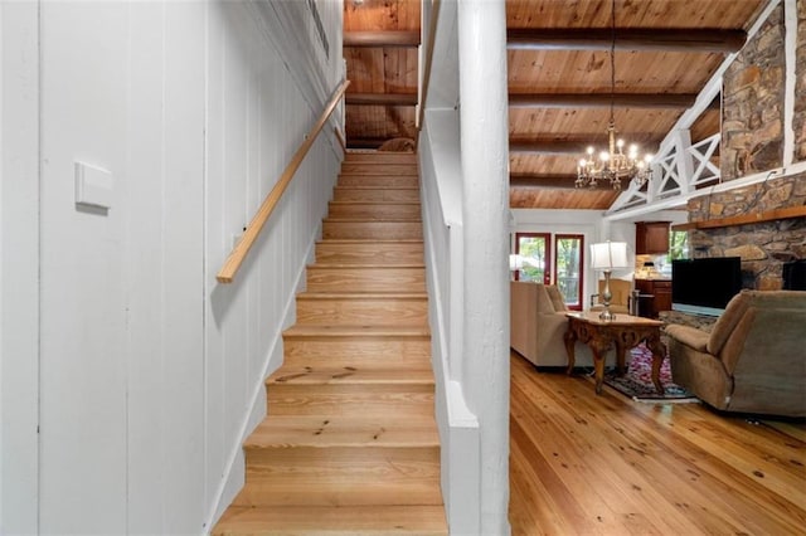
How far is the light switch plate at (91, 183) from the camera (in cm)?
85.7
